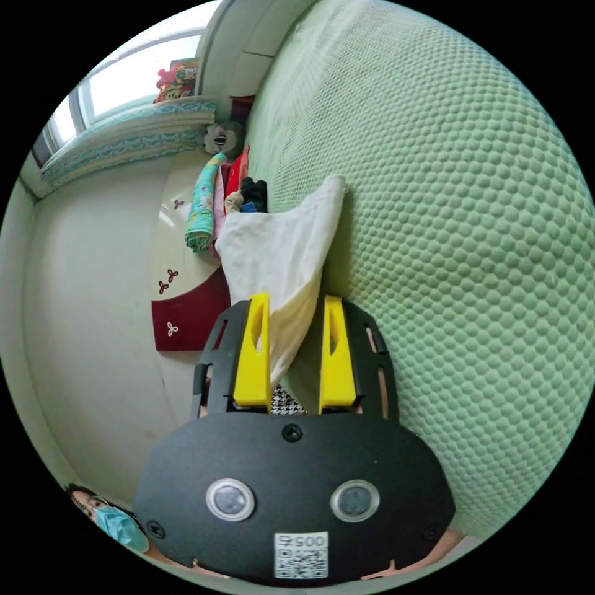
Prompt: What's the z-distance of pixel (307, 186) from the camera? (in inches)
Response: Its depth is about 6.8 in.

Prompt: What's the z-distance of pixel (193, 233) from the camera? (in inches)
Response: 27.5 in from the camera.

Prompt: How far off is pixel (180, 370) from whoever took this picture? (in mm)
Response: It's roughly 898 mm from the lens.

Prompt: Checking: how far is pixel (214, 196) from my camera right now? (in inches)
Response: Pixel (214, 196) sits about 27.8 in away.

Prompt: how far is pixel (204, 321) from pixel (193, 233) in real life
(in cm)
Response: Around 49.0 cm.

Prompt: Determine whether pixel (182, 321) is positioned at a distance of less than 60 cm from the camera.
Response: No

